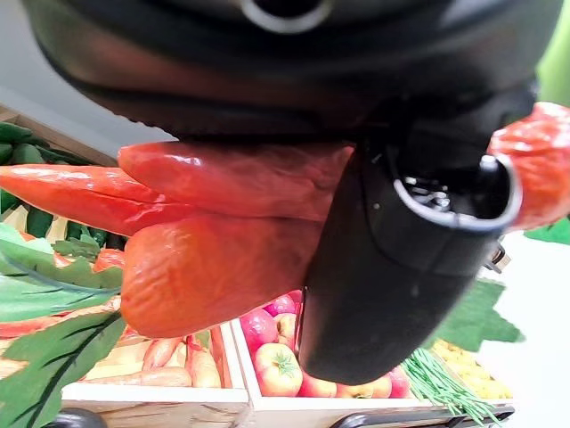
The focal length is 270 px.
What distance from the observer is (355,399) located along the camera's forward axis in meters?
0.381

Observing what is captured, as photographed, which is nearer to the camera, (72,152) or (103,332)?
(103,332)

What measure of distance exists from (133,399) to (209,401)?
6.7 centimetres

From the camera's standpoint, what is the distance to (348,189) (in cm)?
6.3

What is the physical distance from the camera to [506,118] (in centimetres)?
5.2

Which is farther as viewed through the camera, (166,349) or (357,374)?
(166,349)

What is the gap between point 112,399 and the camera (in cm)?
21.3

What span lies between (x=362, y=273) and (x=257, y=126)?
42 mm

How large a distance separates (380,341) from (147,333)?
0.066 metres

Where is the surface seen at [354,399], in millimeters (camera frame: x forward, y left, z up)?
(382, -78, -248)

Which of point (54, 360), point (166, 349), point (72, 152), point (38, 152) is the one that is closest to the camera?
point (54, 360)

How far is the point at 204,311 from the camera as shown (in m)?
0.078

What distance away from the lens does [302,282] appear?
81mm

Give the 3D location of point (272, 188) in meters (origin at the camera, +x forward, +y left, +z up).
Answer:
(0.071, 0.007, 0.009)

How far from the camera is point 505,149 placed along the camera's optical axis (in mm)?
69

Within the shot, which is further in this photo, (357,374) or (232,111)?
(357,374)

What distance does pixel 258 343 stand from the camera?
1.209ft

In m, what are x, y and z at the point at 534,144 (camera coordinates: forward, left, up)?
(0.069, -0.060, 0.020)

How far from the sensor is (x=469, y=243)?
0.053 meters

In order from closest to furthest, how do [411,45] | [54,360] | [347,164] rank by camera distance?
[411,45] → [347,164] → [54,360]

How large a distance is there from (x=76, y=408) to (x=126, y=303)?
0.675 ft

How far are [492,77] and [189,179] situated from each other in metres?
0.069

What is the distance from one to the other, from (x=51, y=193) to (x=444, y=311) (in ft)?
0.407
